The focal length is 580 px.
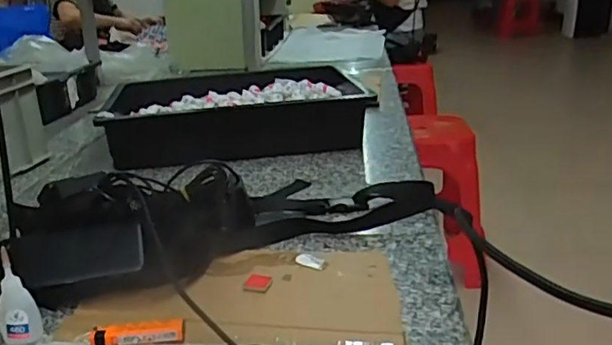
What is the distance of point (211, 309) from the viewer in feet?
1.72

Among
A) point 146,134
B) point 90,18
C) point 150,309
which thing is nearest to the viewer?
point 150,309

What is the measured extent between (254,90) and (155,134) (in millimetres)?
287

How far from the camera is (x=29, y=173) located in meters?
0.93

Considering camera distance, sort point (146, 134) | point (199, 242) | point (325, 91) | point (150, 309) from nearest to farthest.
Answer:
point (150, 309) → point (199, 242) → point (146, 134) → point (325, 91)

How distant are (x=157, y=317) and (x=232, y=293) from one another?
0.08m

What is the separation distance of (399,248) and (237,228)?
181mm

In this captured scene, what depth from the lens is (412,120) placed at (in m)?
1.93

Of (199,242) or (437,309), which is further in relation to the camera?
(199,242)

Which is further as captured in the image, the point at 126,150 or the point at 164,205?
the point at 126,150

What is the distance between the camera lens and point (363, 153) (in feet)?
3.16

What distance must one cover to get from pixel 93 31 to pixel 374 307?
1.42m

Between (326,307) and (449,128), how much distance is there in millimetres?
1496

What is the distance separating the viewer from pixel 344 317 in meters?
0.52

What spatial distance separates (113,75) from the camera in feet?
5.55

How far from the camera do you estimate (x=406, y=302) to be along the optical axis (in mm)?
551

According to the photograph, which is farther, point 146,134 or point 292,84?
point 292,84

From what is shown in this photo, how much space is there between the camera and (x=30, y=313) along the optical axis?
49.1 cm

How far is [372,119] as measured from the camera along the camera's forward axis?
1162 mm

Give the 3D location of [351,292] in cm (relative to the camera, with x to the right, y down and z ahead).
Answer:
(4.3, 11.6, 56.4)

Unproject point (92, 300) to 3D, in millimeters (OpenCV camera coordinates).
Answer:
(-211, 127, 547)

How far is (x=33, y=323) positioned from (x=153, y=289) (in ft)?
0.38

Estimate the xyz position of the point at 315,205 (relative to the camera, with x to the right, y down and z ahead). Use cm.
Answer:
(1.1, 4.3, 74.6)
